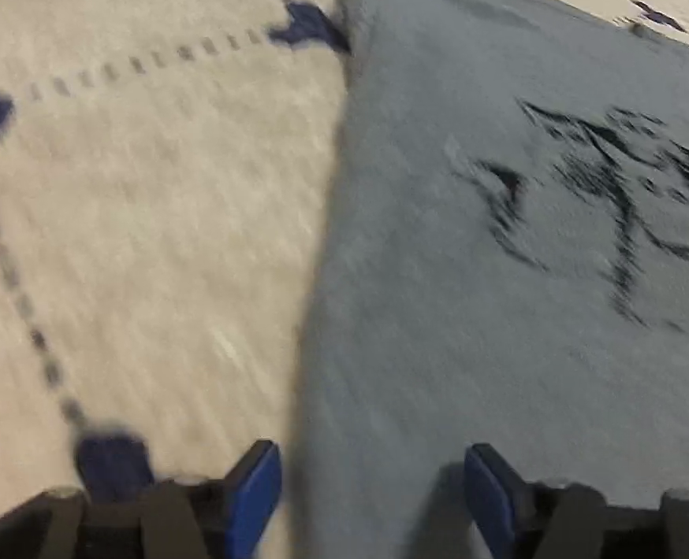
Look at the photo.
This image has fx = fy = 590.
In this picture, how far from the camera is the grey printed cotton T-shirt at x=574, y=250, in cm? 23.2 cm, roughly.
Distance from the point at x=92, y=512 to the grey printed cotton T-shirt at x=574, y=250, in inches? Close to 8.1 in.
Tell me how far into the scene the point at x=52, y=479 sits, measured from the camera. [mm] 141 mm or so.
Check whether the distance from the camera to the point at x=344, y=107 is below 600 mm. yes
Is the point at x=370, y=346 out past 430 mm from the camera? no
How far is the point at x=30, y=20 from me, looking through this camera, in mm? It's roughly 288 mm from the lens.
